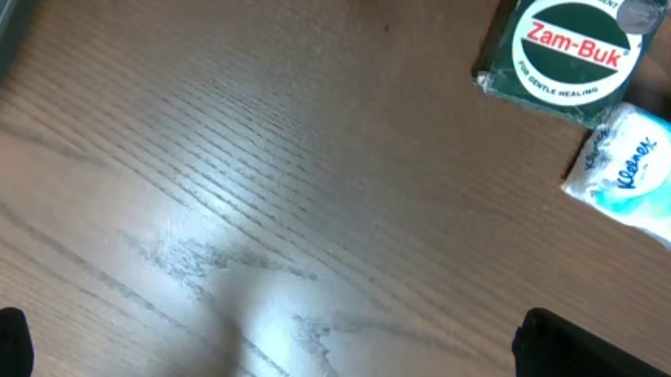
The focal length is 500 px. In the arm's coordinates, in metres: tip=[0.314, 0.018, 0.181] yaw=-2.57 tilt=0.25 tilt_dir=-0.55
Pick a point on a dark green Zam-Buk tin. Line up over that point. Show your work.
Dark green Zam-Buk tin: pixel (579, 20)
Spot straight below the gripper: (303, 142)
Error right in the image: about 0.124 m
Error up in the image: about 0.067 m
Image right, in the arm's axes = (cos(yaw), sin(yaw)) = (cos(-2.57), sin(-2.57)) = (-0.841, -0.541)
Image up, in the arm's axes = (-sin(yaw), cos(yaw)) = (0.541, -0.841)
Move = error right * image right + error up * image up = 0.124 * (-0.841, -0.541) + 0.067 * (0.541, -0.841) = (-0.068, -0.123) m
New position = tip + move = (0.314, 0.018) + (-0.068, -0.123) = (0.246, -0.105) m
Distance to move = sqrt((-0.068)^2 + (-0.123)^2) = 0.141 m
Lined up before the move (within 0.02 m)? 0.141 >= 0.02, so no
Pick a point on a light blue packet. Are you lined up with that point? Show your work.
Light blue packet: pixel (664, 178)
Spot straight below the gripper: (303, 142)
Error right in the image: about 0.170 m
Error up in the image: about -0.005 m
Image right, in the arm's axes = (cos(yaw), sin(yaw)) = (cos(-2.57), sin(-2.57)) = (-0.841, -0.541)
Image up, in the arm's axes = (-sin(yaw), cos(yaw)) = (0.541, -0.841)
Move = error right * image right + error up * image up = 0.170 * (-0.841, -0.541) + (-0.005) * (0.541, -0.841) = (-0.146, -0.088) m
New position = tip + move = (0.314, 0.018) + (-0.146, -0.088) = (0.168, -0.070) m
Distance to move = sqrt((-0.146)^2 + (-0.088)^2) = 0.170 m
Lined up (within 0.02 m)? 0.170 >= 0.02, so no
